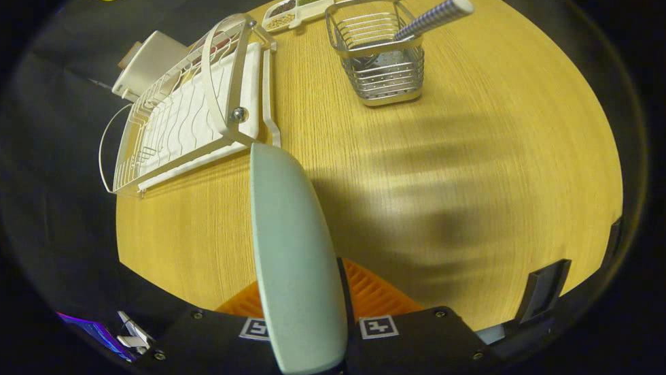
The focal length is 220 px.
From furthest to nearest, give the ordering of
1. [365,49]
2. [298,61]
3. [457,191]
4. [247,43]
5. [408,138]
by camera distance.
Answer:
[298,61]
[247,43]
[408,138]
[457,191]
[365,49]

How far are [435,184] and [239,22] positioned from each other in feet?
1.906

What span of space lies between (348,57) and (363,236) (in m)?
0.179

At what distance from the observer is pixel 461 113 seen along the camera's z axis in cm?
18.9

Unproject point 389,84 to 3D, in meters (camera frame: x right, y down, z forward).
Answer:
(0.055, -0.111, 0.186)

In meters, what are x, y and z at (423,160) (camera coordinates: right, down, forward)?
(0.085, -0.028, 0.196)

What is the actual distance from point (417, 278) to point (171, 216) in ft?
1.291

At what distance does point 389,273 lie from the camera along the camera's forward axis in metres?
0.185

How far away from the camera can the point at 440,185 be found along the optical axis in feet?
0.609

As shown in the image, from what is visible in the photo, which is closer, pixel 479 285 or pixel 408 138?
pixel 479 285

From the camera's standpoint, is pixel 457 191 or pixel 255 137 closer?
pixel 457 191

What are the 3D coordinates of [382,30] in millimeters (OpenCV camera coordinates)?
(77, -256, 239)

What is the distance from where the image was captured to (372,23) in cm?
25.3

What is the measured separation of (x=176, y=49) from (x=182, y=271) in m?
0.623

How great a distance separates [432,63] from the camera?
20.9 centimetres

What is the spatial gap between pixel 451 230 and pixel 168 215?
434mm

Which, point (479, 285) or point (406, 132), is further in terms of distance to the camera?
point (406, 132)

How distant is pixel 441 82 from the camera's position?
20.2 cm

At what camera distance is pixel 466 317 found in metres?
0.144

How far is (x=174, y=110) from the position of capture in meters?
0.347

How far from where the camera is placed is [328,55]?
26.7 cm

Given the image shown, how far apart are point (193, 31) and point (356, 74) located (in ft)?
2.454

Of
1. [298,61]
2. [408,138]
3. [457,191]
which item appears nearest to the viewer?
[457,191]
